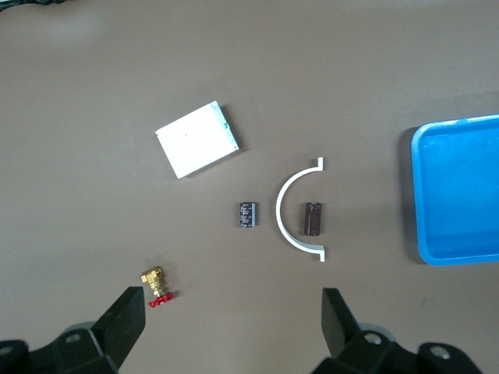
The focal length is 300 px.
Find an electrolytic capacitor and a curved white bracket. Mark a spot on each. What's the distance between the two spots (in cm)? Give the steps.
Electrolytic capacitor: at (313, 208), depth ≈ 57.0 cm
Curved white bracket: at (313, 248), depth ≈ 58.1 cm
Gap in the image plane ≈ 7.9 cm
Depth gap = 58.1 − 57.0 = 1.1 cm
Distance = √(gap in the image plane² + depth gap²) = √(7.9² + 1.1²) = 8.0 cm
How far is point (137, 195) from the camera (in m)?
0.621
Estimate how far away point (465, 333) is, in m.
0.595
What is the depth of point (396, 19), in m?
0.546
